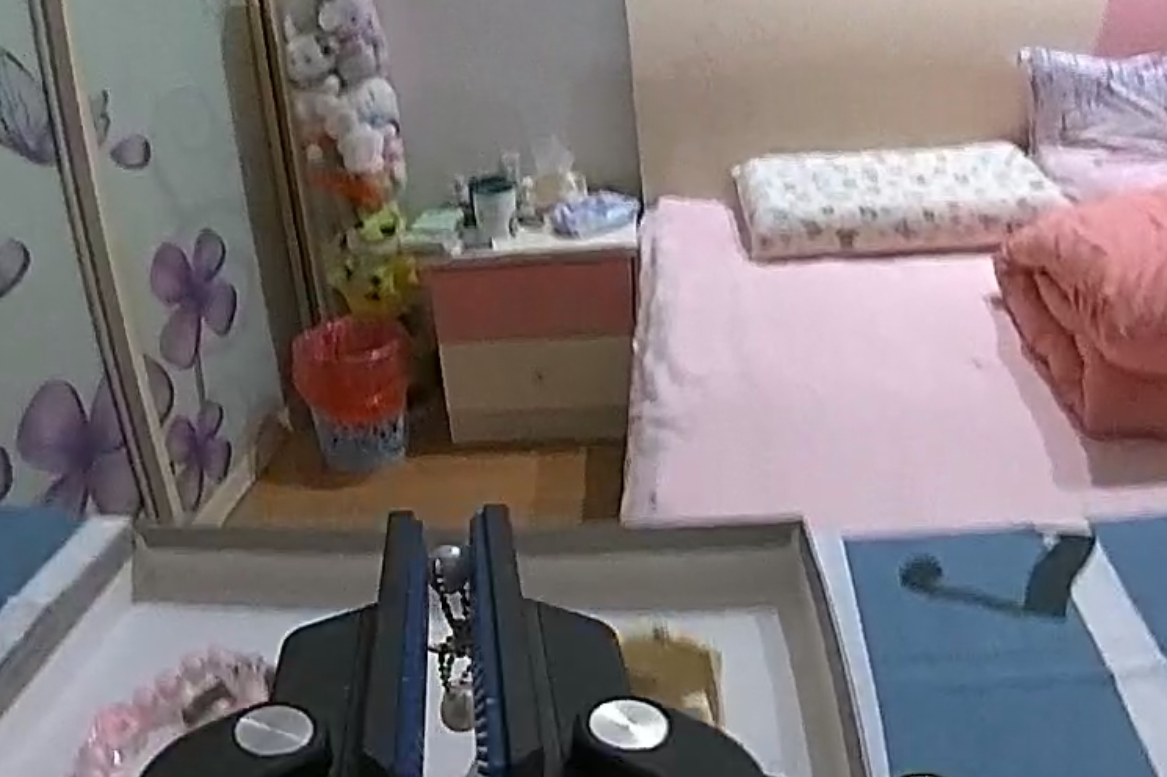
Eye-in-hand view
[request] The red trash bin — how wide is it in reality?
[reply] 9.0 in
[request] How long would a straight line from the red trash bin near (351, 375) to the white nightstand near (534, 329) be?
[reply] 15.8 in
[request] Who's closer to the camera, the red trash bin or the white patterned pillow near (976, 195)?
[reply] the white patterned pillow
